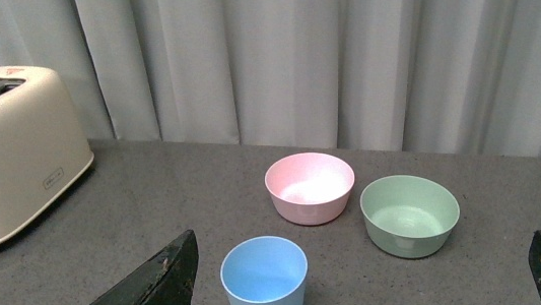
Prompt: Where's the cup at (264,269) relative to you, gripper frame, all three ways?
A: 2.6 inches to the right, 9.4 inches down, 8.5 inches forward
B: 2.6 inches to the right, 9.4 inches up, 8.5 inches forward
C: 2.6 inches to the left, 9.4 inches up, 8.5 inches forward
D: 2.6 inches to the left, 9.4 inches down, 8.5 inches forward
Response: D: 2.6 inches to the left, 9.4 inches down, 8.5 inches forward

